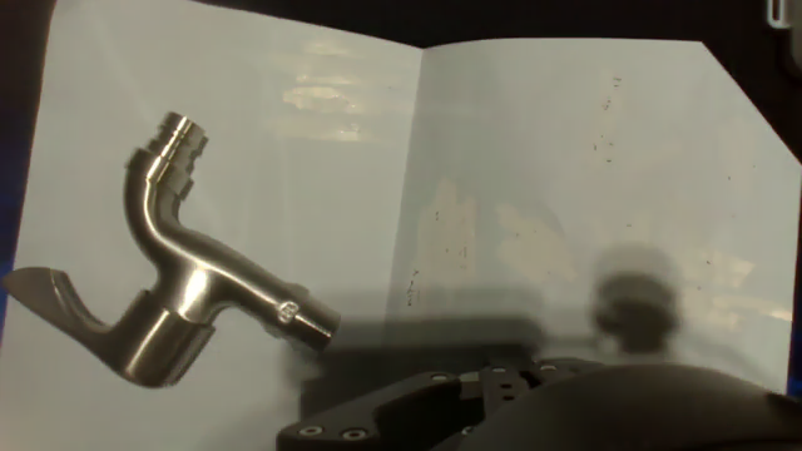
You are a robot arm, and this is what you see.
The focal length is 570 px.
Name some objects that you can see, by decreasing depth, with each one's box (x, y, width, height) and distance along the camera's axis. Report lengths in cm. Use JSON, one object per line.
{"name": "white paper sheet", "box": [0, 0, 421, 451], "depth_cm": 24.3}
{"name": "metal faucet", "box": [3, 113, 337, 274], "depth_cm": 21.1}

